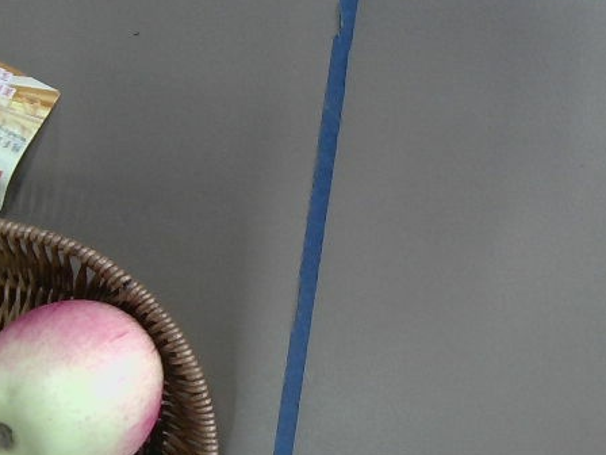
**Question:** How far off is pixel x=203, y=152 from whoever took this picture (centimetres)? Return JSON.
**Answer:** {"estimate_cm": 33.9}

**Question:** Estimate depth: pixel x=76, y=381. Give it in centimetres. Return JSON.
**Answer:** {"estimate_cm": 26.9}

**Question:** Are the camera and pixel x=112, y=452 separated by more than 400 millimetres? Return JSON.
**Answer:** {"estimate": false}

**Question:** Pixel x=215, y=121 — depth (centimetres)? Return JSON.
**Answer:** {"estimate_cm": 33.7}

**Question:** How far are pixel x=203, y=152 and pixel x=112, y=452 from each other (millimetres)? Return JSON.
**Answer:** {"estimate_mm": 154}

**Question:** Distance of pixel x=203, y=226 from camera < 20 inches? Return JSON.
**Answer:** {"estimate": true}

